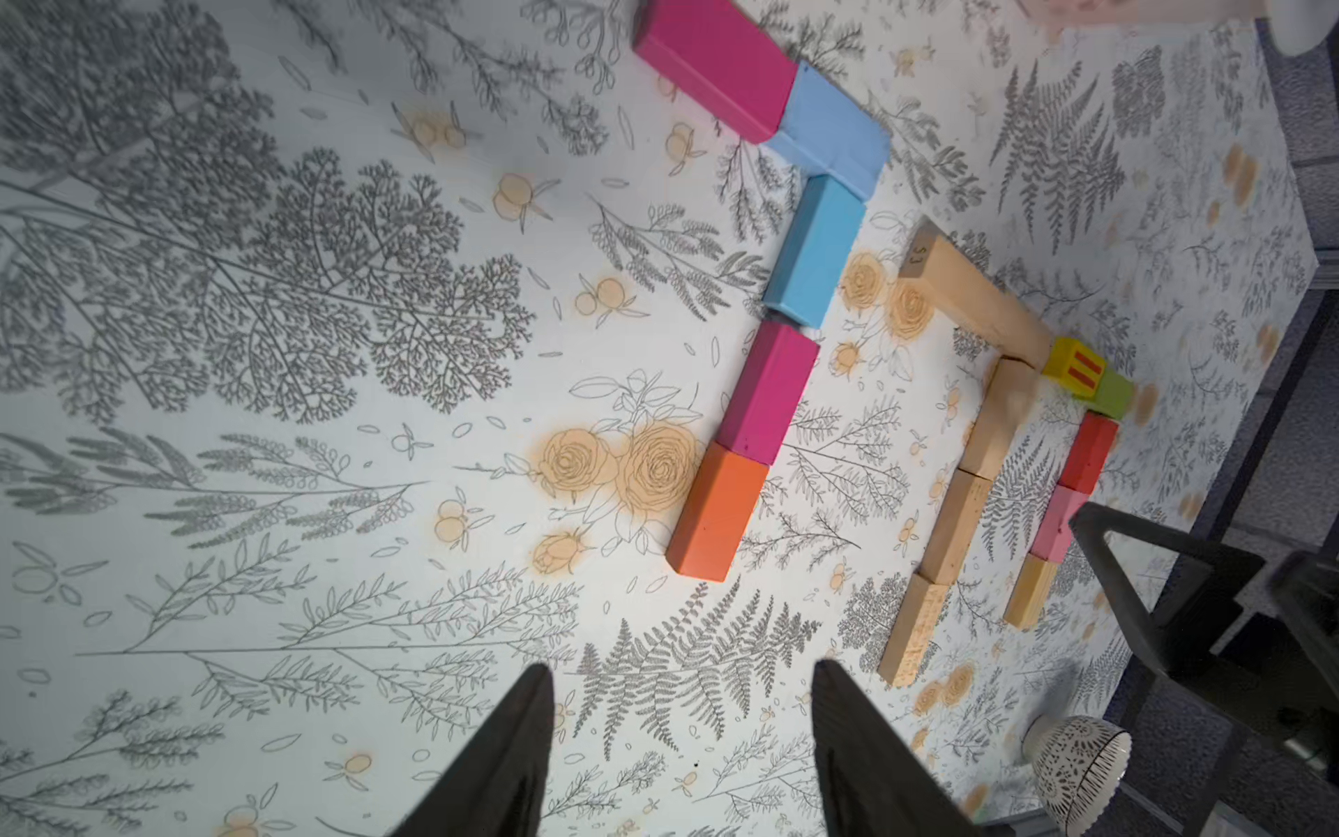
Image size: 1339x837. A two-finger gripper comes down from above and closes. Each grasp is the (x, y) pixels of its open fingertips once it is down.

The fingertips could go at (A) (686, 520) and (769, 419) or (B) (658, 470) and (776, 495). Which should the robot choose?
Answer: B

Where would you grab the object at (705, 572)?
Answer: [[681, 424], [782, 476]]

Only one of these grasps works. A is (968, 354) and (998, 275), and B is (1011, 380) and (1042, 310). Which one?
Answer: A

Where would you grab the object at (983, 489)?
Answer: [[976, 372], [1015, 274]]

